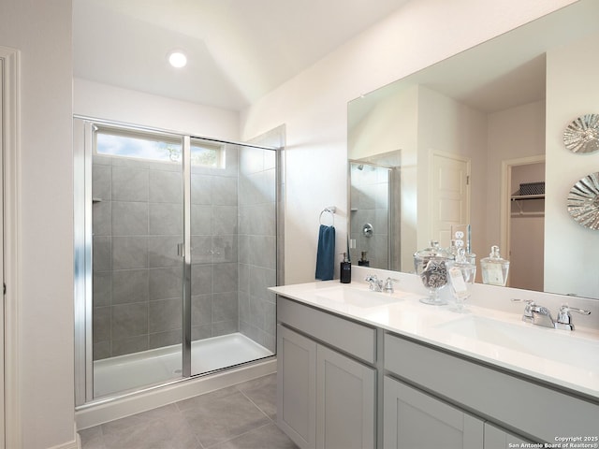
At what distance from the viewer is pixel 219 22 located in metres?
2.57

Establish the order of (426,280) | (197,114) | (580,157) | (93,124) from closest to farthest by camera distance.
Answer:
(580,157)
(426,280)
(93,124)
(197,114)

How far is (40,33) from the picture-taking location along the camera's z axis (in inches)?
66.1

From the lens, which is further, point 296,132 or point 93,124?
point 296,132

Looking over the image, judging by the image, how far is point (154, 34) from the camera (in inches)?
105

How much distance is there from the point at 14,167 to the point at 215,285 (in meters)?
1.96

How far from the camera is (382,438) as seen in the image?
4.17ft

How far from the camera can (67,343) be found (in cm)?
177

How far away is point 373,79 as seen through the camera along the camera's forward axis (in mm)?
2064

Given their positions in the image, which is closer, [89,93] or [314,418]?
[314,418]

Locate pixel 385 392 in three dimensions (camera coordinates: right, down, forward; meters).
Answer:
(0.33, 0.65, 1.26)

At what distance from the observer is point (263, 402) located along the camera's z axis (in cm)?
232

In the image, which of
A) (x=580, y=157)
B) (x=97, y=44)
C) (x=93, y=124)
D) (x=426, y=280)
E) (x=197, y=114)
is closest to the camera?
(x=580, y=157)

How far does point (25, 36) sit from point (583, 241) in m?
2.71

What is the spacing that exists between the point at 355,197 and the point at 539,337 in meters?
1.32

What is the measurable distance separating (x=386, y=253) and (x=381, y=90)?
1022mm

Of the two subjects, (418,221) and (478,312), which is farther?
(418,221)

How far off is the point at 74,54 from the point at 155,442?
115 inches

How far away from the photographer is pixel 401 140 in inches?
75.9

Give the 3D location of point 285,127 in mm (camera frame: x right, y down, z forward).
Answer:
(-121, -864, 2879)

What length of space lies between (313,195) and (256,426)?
5.38 ft

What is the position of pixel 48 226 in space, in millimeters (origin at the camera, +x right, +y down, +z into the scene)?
(-1335, 12, 1716)

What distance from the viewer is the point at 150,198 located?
2885 millimetres
